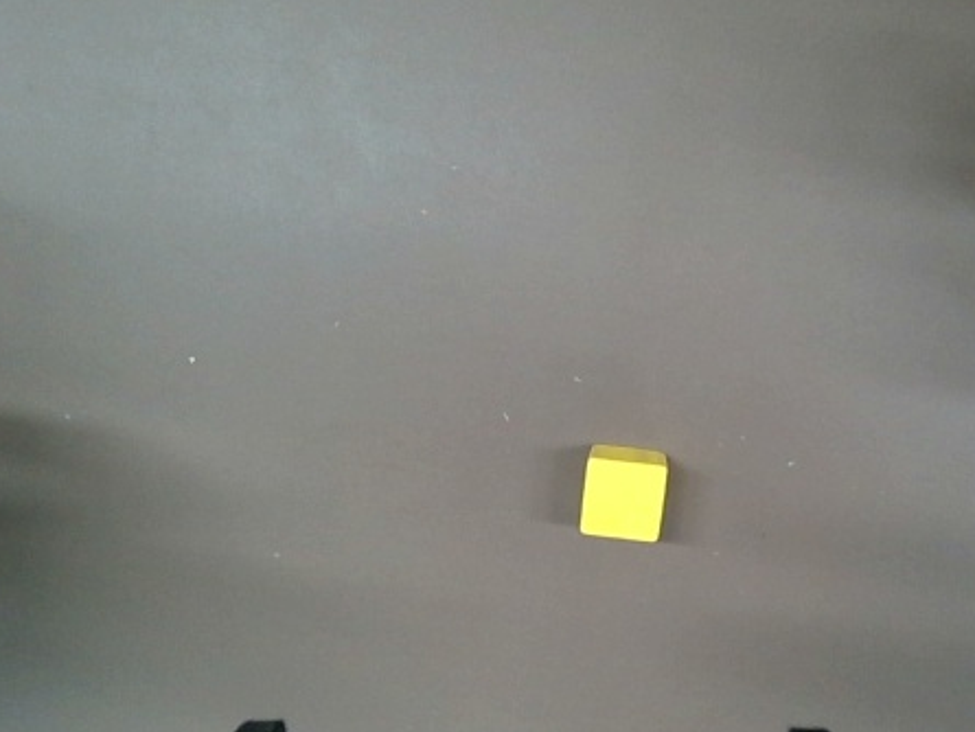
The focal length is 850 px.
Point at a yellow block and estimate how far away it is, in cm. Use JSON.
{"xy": [627, 478], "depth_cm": 52.5}
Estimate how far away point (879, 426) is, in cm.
55.7
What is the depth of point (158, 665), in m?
0.622
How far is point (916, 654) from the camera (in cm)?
58.5
